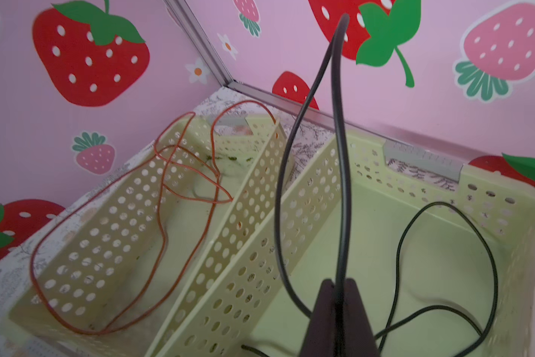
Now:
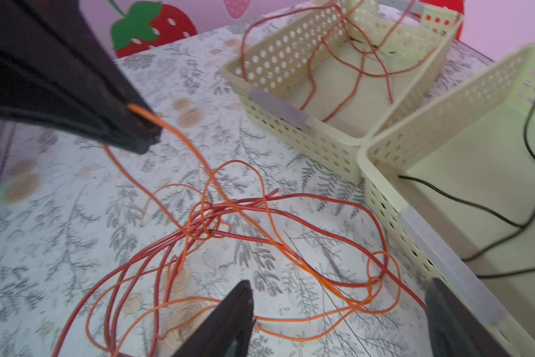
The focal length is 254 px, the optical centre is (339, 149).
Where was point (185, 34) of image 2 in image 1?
[51, 217]
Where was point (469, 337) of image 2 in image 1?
on the gripper
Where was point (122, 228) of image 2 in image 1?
out of view
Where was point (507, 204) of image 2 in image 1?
hidden
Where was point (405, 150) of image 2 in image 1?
[222, 331]
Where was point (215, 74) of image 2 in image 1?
hidden
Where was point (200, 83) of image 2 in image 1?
hidden
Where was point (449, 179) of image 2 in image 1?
[296, 324]
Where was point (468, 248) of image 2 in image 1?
out of view
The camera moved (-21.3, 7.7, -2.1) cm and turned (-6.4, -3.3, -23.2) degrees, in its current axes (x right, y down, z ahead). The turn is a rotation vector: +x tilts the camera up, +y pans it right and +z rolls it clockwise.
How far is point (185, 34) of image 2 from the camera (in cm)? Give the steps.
Same point in image 1: (51, 217)
Lens distortion: small, but non-square pixels can throw off triangulation
Depth ~ 58.6 cm
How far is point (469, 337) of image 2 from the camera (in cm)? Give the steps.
Same point in image 1: it moves with the camera, so can't triangulate
Depth ~ 6.6 cm
